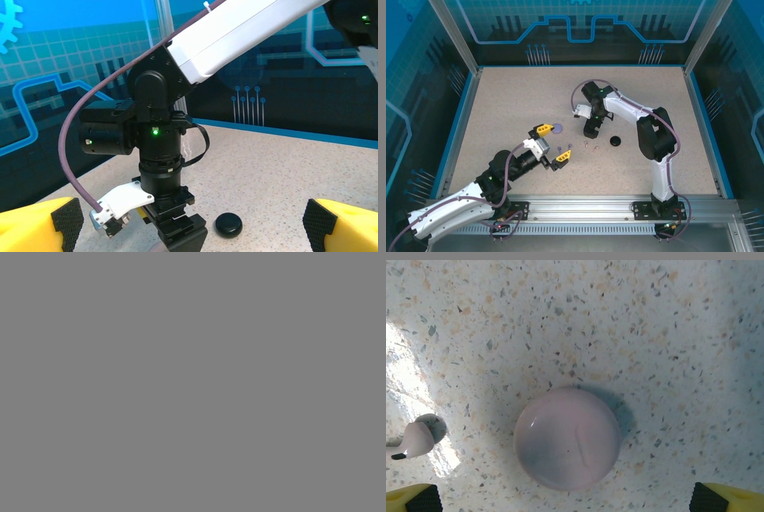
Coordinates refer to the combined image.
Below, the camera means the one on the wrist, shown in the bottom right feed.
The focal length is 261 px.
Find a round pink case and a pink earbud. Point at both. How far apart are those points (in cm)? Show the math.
Round pink case: pixel (567, 447), depth ≈ 11.9 cm
Pink earbud: pixel (407, 442), depth ≈ 11.9 cm
Offset across the image ≈ 7.3 cm
Depth offset = 11.9 - 11.9 = 0.0 cm
Distance = sqrt(offset across the image^2 + depth offset^2) = sqrt(7.3^2 + 0.0^2) = 7.3 cm
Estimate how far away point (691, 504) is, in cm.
9.3
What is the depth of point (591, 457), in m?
0.119
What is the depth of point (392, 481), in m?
0.137
